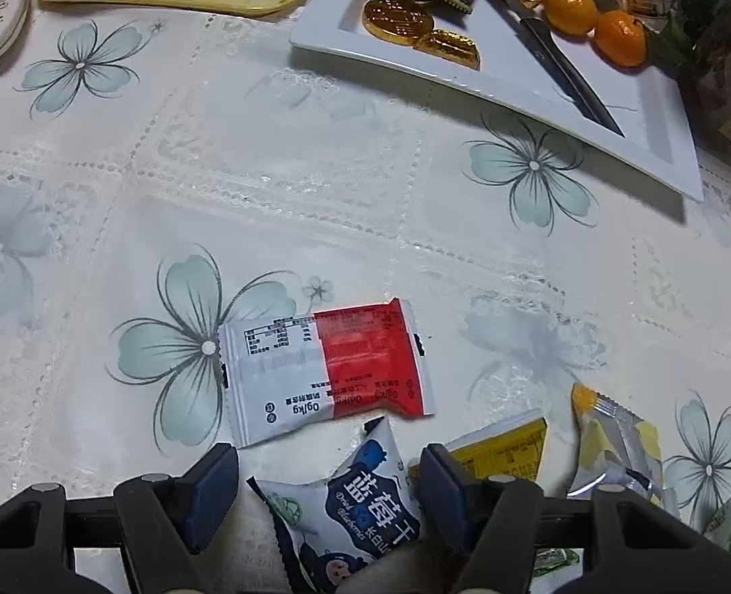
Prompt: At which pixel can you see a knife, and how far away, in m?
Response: (x=550, y=50), 0.271 m

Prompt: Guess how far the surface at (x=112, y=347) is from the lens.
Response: approx. 0.179 m

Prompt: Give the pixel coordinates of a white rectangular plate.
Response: (x=632, y=126)

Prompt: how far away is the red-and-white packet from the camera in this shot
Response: approx. 0.182 m

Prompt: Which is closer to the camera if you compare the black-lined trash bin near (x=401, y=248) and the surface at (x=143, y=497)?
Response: black-lined trash bin not found

